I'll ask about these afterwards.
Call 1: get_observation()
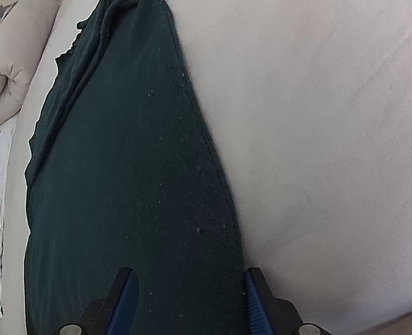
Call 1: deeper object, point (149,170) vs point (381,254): point (149,170)
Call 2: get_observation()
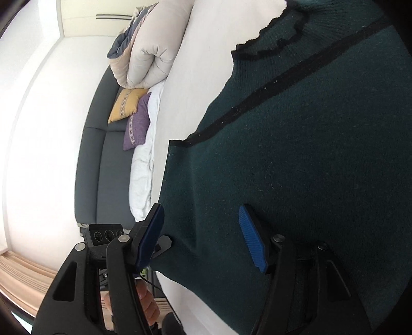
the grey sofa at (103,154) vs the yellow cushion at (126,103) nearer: yellow cushion
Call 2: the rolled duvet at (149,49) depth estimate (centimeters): 65.2
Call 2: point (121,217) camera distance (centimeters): 130.6
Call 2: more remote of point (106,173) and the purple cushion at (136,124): point (106,173)
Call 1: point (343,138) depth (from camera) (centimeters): 10.5
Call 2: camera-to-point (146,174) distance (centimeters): 97.7
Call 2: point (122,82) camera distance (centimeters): 110.4
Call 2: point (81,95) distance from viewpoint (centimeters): 156.6
